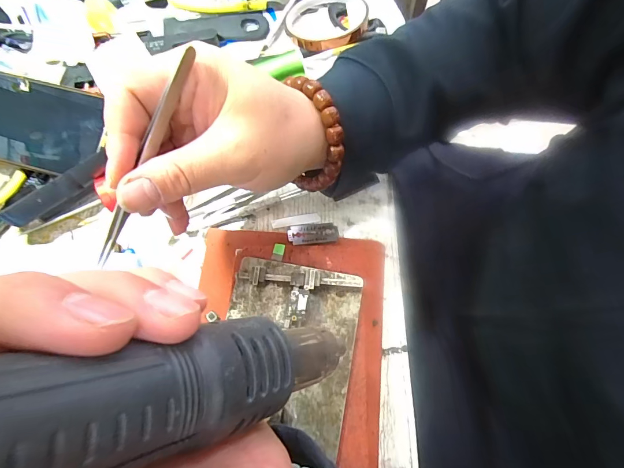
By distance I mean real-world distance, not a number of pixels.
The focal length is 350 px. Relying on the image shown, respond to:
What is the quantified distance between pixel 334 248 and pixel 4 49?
0.437m

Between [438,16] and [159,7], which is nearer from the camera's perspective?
[438,16]

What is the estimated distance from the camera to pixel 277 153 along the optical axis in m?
0.194

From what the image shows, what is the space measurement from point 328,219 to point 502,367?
0.205 meters

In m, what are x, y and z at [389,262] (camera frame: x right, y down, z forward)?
(0.064, 0.024, 0.293)

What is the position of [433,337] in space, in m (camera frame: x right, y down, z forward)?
(0.156, 0.133, 0.453)

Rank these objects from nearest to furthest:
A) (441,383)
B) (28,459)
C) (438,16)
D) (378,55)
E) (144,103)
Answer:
(28,459)
(144,103)
(378,55)
(438,16)
(441,383)

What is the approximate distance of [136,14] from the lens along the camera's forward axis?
0.392 m

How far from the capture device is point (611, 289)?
17.7 cm

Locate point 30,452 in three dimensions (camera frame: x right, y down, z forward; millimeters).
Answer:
(-50, 39, 63)

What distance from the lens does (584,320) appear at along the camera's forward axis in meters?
0.191

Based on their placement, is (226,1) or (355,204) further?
(226,1)

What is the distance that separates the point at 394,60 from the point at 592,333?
0.676 ft

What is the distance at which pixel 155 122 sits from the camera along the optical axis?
0.177 metres

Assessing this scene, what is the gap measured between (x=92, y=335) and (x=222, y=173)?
0.120 metres

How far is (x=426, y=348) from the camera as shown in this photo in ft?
1.468

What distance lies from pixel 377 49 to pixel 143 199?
0.614ft

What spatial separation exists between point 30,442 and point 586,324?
0.236 m

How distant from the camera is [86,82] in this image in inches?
13.77

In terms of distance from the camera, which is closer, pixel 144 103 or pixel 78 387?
pixel 78 387

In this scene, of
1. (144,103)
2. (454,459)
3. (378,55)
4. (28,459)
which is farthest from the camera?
(454,459)

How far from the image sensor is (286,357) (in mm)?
124

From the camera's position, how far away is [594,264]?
187 millimetres
